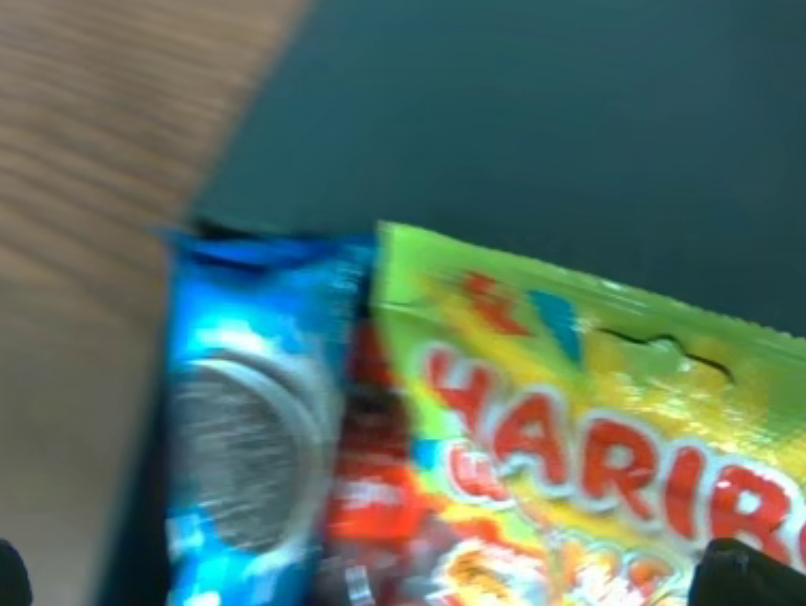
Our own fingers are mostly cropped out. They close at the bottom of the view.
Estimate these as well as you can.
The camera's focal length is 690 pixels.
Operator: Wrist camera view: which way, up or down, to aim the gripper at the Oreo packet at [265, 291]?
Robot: up
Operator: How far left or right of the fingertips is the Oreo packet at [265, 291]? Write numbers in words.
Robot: twenty millimetres to the left
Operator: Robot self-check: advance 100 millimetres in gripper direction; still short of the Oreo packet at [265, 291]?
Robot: no
